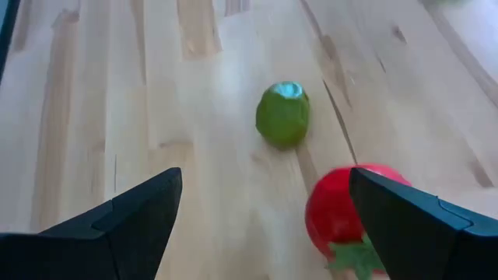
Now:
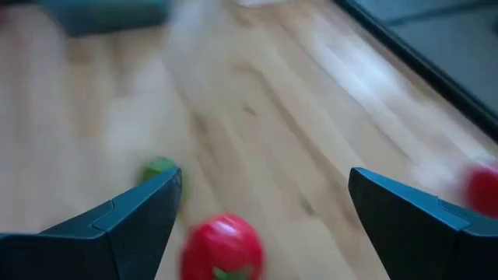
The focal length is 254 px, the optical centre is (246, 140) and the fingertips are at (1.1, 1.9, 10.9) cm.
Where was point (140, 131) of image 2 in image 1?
[257, 53]
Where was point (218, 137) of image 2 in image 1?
[352, 67]
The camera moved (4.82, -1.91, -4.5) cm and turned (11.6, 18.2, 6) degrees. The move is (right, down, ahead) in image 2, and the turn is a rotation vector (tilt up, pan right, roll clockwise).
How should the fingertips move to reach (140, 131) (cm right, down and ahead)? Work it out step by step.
Match in image 1: (257, 53)
Lens distortion: small
With the camera's turn undone = (257, 53) rotated by (-11.6, -18.2, -6) degrees = (169, 109)
Disparity in x = 169 - 140 = 29 px
Pixels from centre = 169 - 246 = -77 px
Depth = (focal length * move right - pixels from centre * move ahead) / disparity = (254 * 4.82 - (-77) * (-4.5)) / 29 = (1224.28 - 346.5) / 29 = 877.78 / 29 = 30.3 cm
Right of the camera = (x - centre x) * depth / focal length = (140 - 246) * 30.3 / 254 = -12.6 cm
Down from the camera = (y - centre y) * depth / focal length = (131 - 140) * 30.3 / 254 = -1.1 cm
From the fingertips = (right, down, depth) - fingertips = (-12.6, -1.1, 30.3) - (1.1, 1.9, 10.9) = (-13.7, -3.0, 19.4) cm
Is that point where the fingertips would close? no
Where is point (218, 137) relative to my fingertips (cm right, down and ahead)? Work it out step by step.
Match in image 1: (352, 67)
Lens distortion: small
With the camera's turn undone = (352, 67) rotated by (-11.6, -18.2, -6) degrees = (259, 118)
Disparity in x = 259 - 218 = 41 px
Pixels from centre = 259 - 246 = 13 px
Depth = (focal length * move right - pixels from centre * move ahead) / disparity = (254 * 4.82 - 13 * (-4.5)) / 41 = (1224.28 - (-58.5)) / 41 = 1282.78 / 41 = 31.3 cm
Right of the camera = (x - centre x) * depth / focal length = (218 - 246) * 31.3 / 254 = -3.5 cm
Down from the camera = (y - centre y) * depth / focal length = (137 - 140) * 31.3 / 254 = -0.4 cm
From the fingertips = (right, down, depth) - fingertips = (-3.5, -0.4, 31.3) - (1.1, 1.9, 10.9) = (-4.6, -2.3, 20.4) cm
Is that point where the fingertips would close? no
